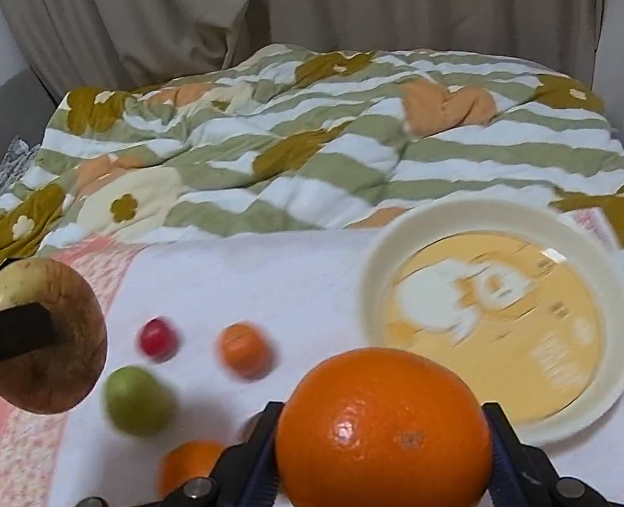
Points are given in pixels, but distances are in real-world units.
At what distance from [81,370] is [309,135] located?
72.3 centimetres

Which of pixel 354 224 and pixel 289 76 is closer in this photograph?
pixel 354 224

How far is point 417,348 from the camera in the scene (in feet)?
0.808

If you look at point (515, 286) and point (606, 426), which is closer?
point (606, 426)

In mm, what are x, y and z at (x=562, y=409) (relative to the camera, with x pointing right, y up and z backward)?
(152, -93, -189)

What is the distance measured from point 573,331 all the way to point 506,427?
19.3 cm

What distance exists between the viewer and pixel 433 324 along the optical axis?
256 mm

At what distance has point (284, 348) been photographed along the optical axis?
27.8 cm

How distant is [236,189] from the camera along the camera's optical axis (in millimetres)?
756

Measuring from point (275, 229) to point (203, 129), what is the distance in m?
0.467

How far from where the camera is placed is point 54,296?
142mm

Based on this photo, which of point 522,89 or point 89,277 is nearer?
point 89,277

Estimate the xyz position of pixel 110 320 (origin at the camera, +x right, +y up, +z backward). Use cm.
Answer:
(-20.1, -5.7, -34.4)

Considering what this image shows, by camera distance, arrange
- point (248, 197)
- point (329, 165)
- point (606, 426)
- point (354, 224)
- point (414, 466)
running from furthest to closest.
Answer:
point (248, 197) → point (329, 165) → point (354, 224) → point (606, 426) → point (414, 466)

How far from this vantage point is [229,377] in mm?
272

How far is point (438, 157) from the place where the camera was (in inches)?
27.89

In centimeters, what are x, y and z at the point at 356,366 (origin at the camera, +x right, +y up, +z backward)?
(1.1, -2.8, -9.5)

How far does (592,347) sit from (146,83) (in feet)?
5.204

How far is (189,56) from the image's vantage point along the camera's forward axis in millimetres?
1246

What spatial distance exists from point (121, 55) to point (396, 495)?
1601 millimetres

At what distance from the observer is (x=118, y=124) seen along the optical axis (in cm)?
97.2

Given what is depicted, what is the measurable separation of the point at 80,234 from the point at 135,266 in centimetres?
53.0

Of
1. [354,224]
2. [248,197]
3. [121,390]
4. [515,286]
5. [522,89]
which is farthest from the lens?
[522,89]
